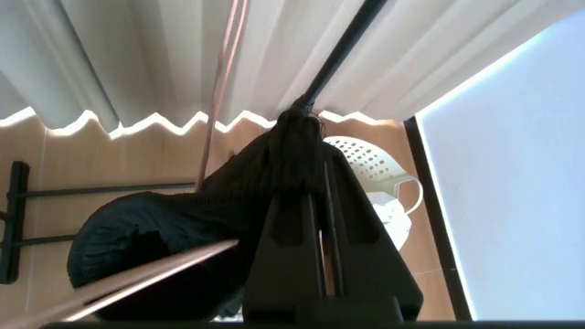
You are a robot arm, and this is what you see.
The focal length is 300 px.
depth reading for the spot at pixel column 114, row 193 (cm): 107
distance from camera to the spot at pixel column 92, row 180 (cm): 105
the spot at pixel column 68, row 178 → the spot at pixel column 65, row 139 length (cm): 15
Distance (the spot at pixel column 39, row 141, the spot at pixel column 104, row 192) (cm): 29
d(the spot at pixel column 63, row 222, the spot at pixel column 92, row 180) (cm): 17
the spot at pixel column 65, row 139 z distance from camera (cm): 106
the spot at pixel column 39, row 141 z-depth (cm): 103
